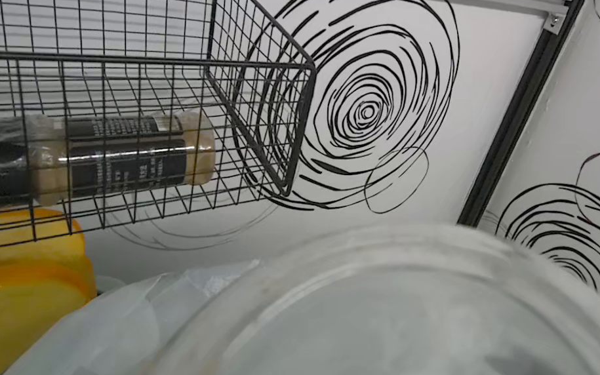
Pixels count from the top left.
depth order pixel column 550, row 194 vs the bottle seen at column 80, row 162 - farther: pixel column 550, row 194
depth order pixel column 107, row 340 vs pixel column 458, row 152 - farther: pixel column 458, row 152
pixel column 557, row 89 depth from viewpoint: 62.4 cm
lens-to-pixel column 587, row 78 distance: 57.8 cm
